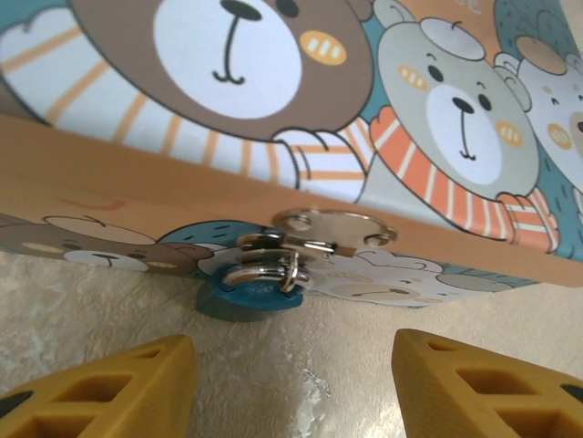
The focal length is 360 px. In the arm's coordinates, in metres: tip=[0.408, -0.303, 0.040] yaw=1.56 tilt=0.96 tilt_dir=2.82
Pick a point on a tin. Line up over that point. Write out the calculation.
Tin: at (437, 119)
Spot straight below the gripper: (264, 352)
Error right in the picture ≈ 0.007 m
Error up in the picture ≈ 0.036 m
Picture right, in the arm's axes = (cos(yaw), sin(yaw)) = (cos(1.56), sin(1.56)) = (0.011, 1.000)
Picture up, in the arm's axes = (-sin(yaw), cos(yaw)) = (-1.000, 0.011)
Move = error right · picture right + error up · picture up = 0.007 · (0.011, 1.000) + 0.036 · (-1.000, 0.011) = (-0.036, 0.007) m
Target = tip + move = (0.408, -0.303) + (-0.036, 0.007) = (0.372, -0.296) m
Distance to move = √((-0.036)² + 0.007²) = 0.037 m
Lined up before moving (within 0.02 m)? 0.037 ≥ 0.02, so no
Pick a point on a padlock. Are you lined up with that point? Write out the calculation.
Padlock: at (243, 299)
Spot straight below the gripper: (264, 352)
Error right in the picture ≈ -0.014 m
Error up in the picture ≈ 0.011 m
Picture right, in the arm's axes = (cos(yaw), sin(yaw)) = (cos(1.56), sin(1.56)) = (0.011, 1.000)
Picture up, in the arm's axes = (-sin(yaw), cos(yaw)) = (-1.000, 0.011)
Move = error right · picture right + error up · picture up = -0.014 · (0.011, 1.000) + 0.011 · (-1.000, 0.011) = (-0.011, -0.014) m
Target = tip + move = (0.408, -0.303) + (-0.011, -0.014) = (0.397, -0.317) m
Distance to move = √((-0.011)² + (-0.014)²) = 0.018 m
Lined up (within 0.02 m)? 0.018 < 0.02, so yes
